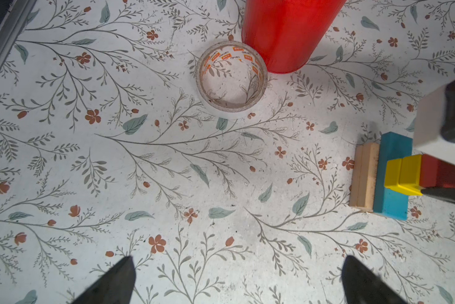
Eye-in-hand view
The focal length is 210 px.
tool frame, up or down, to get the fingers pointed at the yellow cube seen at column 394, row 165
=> down
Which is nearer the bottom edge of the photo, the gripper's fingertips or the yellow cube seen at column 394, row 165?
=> the gripper's fingertips
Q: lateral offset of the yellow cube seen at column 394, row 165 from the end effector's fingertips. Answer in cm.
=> 17.1 to the right
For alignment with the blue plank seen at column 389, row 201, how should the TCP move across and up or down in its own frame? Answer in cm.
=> 16.9 to the right, 6.2 down
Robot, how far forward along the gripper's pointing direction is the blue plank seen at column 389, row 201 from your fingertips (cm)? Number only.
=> 11.7
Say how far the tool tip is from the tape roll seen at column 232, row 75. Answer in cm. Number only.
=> 24.1
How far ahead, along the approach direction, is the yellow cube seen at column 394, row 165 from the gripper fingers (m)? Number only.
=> 0.131
